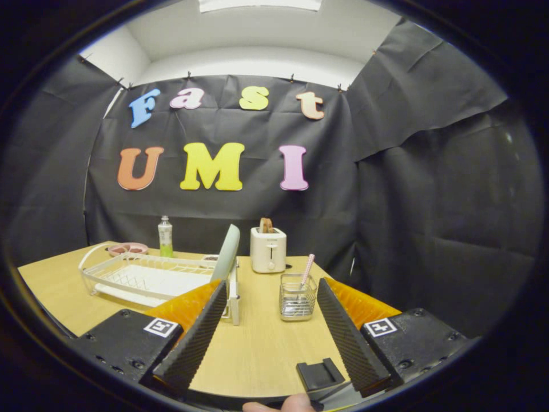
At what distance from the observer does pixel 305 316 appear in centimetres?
30.9

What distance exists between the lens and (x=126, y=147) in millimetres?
813

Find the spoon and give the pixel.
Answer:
[307, 268]

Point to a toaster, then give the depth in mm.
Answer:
[267,250], 627 mm

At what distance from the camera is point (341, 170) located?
1083mm

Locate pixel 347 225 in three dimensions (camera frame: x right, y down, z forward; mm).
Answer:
(450, 134, 1073)

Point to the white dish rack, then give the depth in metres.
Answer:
(143,277), 0.398 metres

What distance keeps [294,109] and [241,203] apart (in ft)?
2.562

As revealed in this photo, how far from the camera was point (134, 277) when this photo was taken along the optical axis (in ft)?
1.260

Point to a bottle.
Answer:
(166, 236)

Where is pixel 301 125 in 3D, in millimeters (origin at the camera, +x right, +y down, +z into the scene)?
(171, -589, 1055)

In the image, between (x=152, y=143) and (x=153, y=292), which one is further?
(x=152, y=143)

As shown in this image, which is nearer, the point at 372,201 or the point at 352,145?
the point at 372,201

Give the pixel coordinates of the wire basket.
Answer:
(298, 297)

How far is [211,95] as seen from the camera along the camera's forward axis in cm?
93.3

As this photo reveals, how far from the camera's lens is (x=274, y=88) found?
1.019 metres

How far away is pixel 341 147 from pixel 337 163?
0.141 meters

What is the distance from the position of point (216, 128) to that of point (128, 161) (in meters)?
0.594

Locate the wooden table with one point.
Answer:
(257,354)

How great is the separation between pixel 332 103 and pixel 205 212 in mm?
1200

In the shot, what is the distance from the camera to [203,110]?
925 millimetres

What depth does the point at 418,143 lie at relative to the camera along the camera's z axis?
0.544 m
